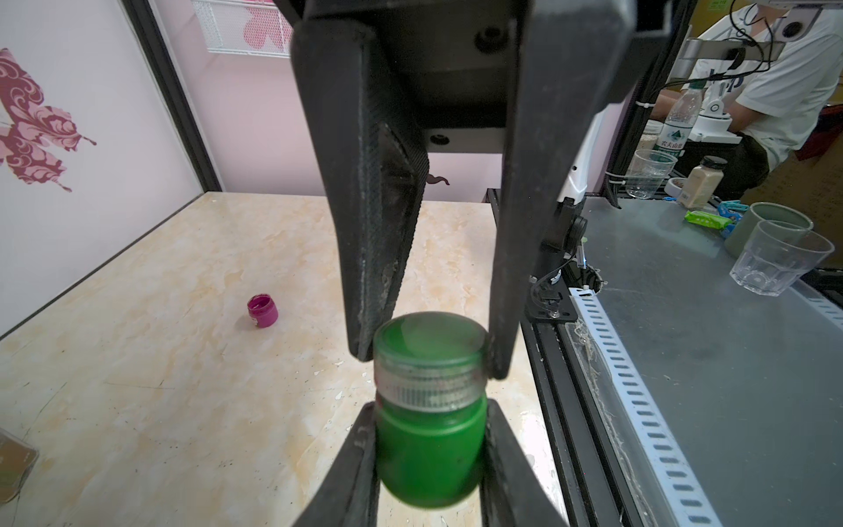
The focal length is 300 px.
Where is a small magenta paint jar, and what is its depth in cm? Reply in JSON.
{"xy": [262, 310], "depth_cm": 40.4}
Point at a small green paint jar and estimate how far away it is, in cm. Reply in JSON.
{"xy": [429, 451], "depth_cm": 7.3}
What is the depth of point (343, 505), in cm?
6.0
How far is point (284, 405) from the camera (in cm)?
33.3
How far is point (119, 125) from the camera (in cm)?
57.2
